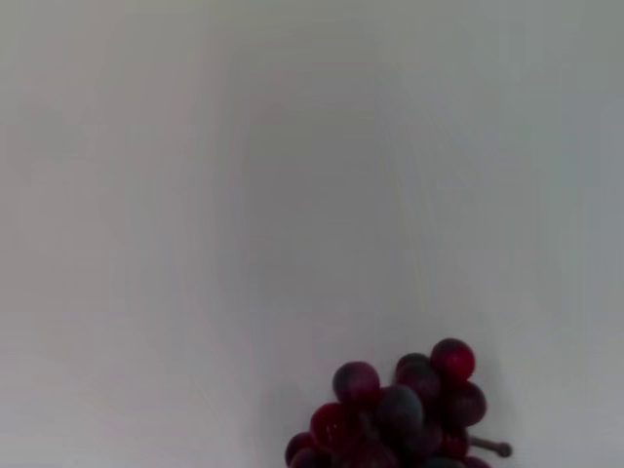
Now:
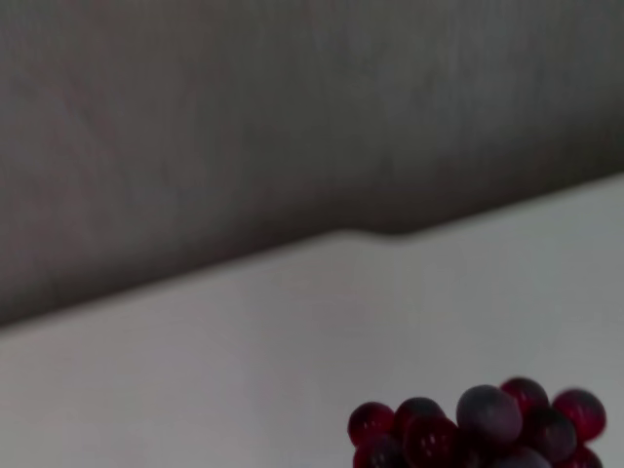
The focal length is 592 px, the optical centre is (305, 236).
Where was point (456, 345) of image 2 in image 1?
[488, 58]
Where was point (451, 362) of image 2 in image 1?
[479, 77]
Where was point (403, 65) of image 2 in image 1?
out of view
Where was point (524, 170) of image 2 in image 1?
out of view
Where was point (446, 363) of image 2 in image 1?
[471, 77]
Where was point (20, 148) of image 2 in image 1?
out of view
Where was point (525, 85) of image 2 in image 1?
out of view
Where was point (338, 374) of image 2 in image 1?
[337, 78]
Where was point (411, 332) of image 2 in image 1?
[435, 38]
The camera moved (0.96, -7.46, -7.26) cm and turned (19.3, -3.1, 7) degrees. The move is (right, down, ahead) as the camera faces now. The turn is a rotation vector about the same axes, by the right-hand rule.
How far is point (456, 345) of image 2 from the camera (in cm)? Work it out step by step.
Same point in image 1: (488, 58)
Lens distortion: small
Without the rotation = (488, 58) rotated by (-19.3, 3.1, -7) degrees = (504, 239)
Shift in y = 239 - 345 = -106 px
Pixels from centre = 239 - 236 = 3 px
Depth = (focal length * move down - pixels from centre * move ahead) / shift = (592 * (-7.46) - 3 * (-7.26)) / (-106) = (-4416.32 - (-21.78)) / (-106) = -4394.54 / (-106) = 41.5 cm
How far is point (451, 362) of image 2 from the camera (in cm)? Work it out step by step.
Same point in image 1: (479, 77)
Lens distortion: small
Without the rotation = (479, 77) rotated by (-19.3, 3.1, -7) degrees = (499, 257)
Shift in y = 257 - 362 = -105 px
Pixels from centre = 257 - 236 = 21 px
Depth = (focal length * move down - pixels from centre * move ahead) / shift = (592 * (-7.46) - 21 * (-7.26)) / (-105) = (-4416.32 - (-152.46)) / (-105) = -4263.86 / (-105) = 40.6 cm
